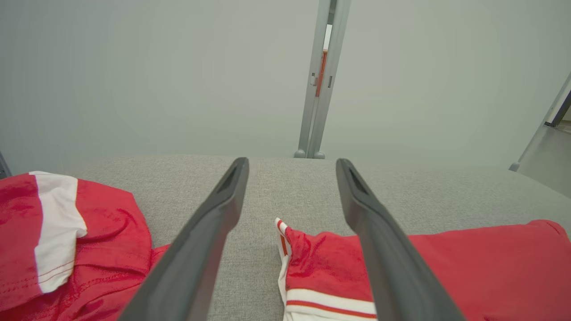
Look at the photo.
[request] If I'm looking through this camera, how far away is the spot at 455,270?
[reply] 229 mm.
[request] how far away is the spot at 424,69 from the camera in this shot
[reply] 695 mm.
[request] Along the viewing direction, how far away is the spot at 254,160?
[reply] 438 mm.
